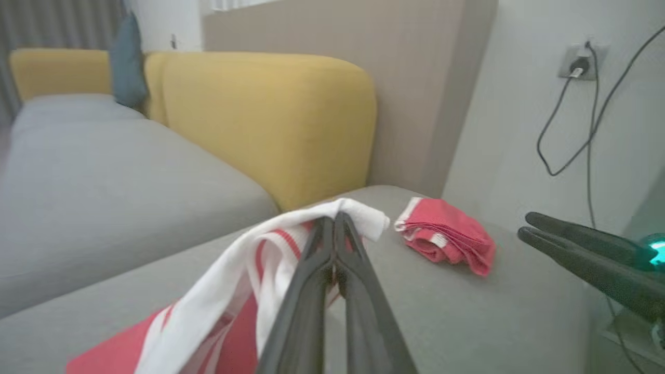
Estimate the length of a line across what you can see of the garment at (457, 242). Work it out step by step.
True size ≈ 16.6 cm
Endpoints: (405, 208), (491, 265)
Size in pixels = √((491 − 405)² + (265 − 208)²) = 103 px
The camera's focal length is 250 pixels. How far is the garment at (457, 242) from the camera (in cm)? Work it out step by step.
Distance = focal length × true size ÷ size in pixels = 250 × 16.6 ÷ 103 = 40.3 cm
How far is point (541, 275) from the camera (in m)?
0.415
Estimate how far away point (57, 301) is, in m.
0.288
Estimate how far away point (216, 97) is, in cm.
86.6
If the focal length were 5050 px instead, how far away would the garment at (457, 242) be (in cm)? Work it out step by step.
Distance = focal length × true size ÷ size in pixels = 5050 × 16.6 ÷ 103 = 813.9 cm
